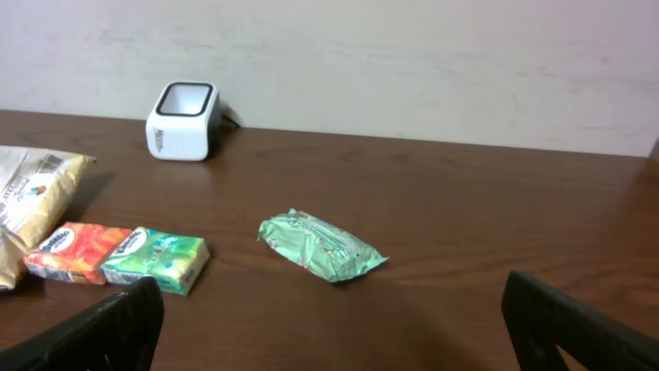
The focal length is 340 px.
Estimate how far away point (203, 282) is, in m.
0.303
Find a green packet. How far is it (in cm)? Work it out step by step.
Location: (314, 243)
Endpoints: (266, 220), (366, 271)
Apparent size = sqrt((366 - 266)^2 + (271 - 220)^2) = 112 px
Actual size: about 10.8 cm
Distance from the camera = focal length * actual size / apparent size = 340 * 10.8 / 112 = 32.8 cm
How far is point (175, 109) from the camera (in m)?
0.490
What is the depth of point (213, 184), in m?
0.445
